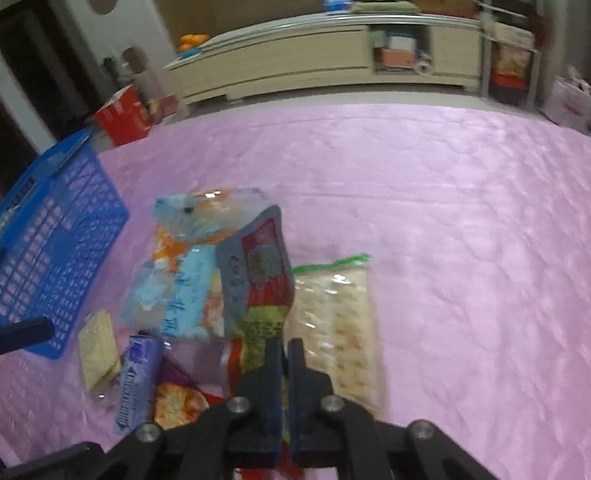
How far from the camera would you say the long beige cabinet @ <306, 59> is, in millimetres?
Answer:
Somewhere near 1289 millimetres.
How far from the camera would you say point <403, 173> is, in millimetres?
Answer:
Somewhere near 279 millimetres.
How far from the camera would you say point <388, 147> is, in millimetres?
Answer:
Somewhere near 311 millimetres.
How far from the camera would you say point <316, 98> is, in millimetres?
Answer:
Somewhere near 1366 millimetres.
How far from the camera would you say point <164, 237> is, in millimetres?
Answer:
Somewhere near 279 millimetres.
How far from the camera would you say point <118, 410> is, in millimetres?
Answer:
Somewhere near 155 millimetres.
